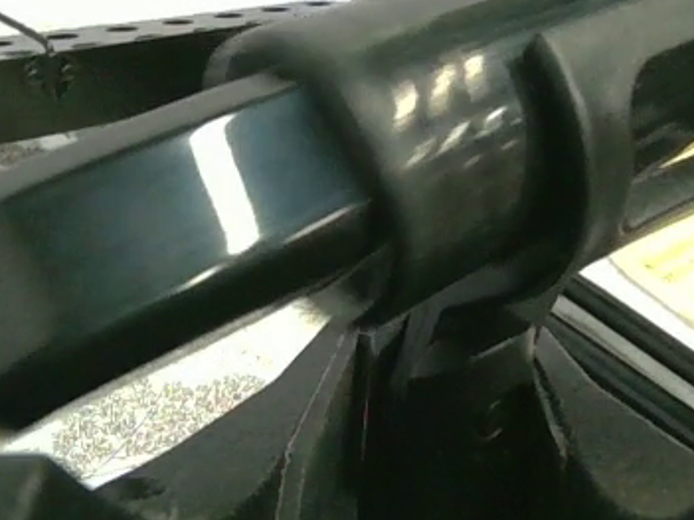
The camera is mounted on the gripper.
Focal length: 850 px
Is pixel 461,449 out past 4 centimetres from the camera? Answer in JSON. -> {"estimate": true}
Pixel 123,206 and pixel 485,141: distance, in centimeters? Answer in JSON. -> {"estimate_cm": 3.0}
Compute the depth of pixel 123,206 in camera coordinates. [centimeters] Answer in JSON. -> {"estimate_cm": 6.4}
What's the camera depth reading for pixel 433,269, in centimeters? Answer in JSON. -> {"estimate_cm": 7.4}
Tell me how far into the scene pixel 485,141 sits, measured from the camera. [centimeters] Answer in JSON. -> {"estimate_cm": 7.2}
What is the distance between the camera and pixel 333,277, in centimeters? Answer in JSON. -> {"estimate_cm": 7.1}
